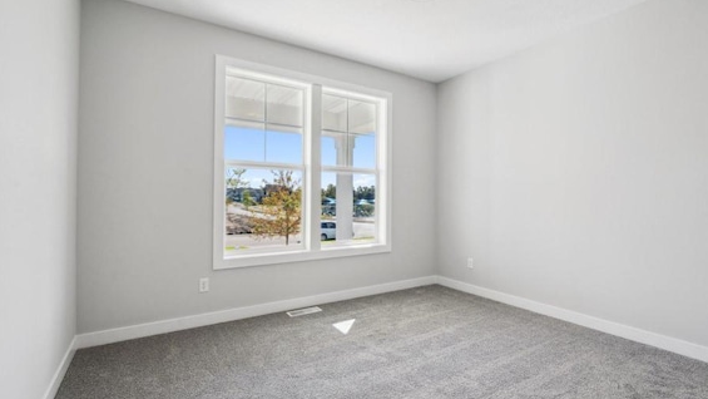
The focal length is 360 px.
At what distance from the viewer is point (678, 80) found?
270cm

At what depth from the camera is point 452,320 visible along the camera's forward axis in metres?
3.40

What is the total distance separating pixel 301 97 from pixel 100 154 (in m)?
1.94

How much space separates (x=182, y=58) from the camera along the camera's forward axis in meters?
3.14

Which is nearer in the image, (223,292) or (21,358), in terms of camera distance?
(21,358)

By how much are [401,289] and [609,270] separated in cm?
218

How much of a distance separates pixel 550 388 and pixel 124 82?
3721 mm

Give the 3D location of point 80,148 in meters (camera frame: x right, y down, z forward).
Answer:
(-2.05, -0.38, 2.74)

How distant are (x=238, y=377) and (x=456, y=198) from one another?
3.25 m

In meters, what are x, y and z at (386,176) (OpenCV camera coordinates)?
(0.40, -0.28, 4.45)

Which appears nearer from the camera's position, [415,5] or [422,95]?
[415,5]

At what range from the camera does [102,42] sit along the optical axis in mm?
2814

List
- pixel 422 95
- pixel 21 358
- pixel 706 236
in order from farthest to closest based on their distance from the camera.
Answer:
pixel 422 95 > pixel 706 236 > pixel 21 358

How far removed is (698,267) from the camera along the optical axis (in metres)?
2.60

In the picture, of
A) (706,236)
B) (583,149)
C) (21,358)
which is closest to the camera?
(21,358)

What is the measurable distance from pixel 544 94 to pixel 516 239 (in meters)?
1.50

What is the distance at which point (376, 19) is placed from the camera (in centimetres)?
318

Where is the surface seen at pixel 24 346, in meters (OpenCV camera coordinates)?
(-1.46, 0.65, 1.61)

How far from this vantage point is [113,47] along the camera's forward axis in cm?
285

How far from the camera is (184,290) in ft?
10.3

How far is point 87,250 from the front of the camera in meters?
2.75

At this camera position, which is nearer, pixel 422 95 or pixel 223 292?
pixel 223 292

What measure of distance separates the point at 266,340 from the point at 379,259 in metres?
1.81
